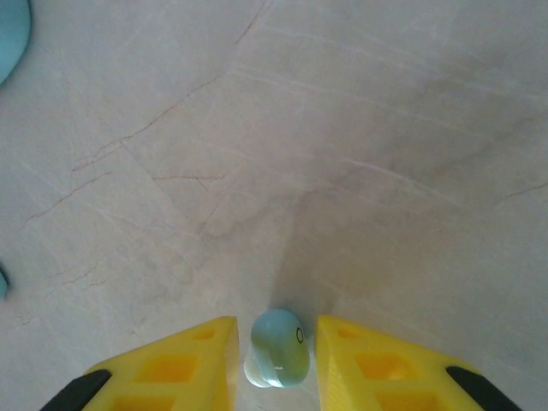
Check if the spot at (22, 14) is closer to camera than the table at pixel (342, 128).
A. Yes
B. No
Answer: B. No
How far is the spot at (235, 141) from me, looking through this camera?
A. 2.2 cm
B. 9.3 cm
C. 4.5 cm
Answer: B. 9.3 cm
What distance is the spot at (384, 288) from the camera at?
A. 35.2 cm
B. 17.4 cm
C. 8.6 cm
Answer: C. 8.6 cm
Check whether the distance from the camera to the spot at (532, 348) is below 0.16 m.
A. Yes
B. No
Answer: A. Yes
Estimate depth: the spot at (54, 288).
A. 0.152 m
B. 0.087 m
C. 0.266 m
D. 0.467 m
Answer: A. 0.152 m
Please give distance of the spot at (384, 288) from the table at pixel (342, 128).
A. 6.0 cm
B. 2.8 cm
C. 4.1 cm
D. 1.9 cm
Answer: C. 4.1 cm
